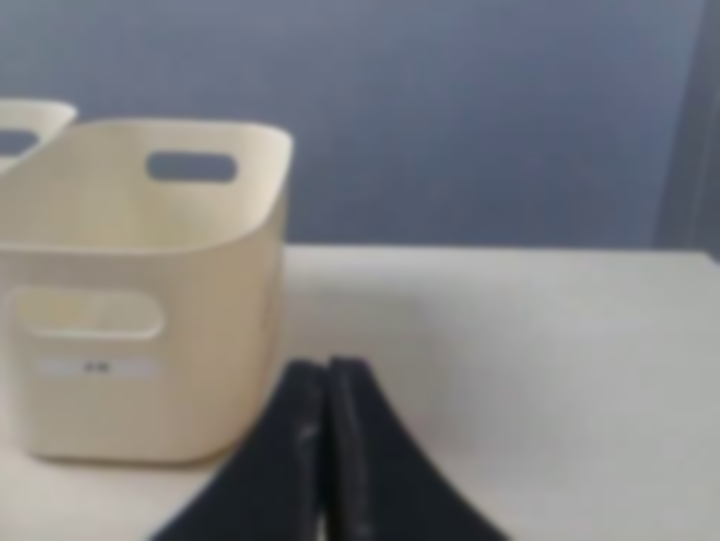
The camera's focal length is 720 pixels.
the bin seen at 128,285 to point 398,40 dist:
26 inches
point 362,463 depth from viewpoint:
3 inches
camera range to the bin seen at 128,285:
14 inches
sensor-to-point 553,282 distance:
25 inches
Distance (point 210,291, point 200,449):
4 inches
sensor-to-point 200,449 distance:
17 inches
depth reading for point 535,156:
40 inches
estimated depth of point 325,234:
41 inches
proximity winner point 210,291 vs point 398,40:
point 210,291
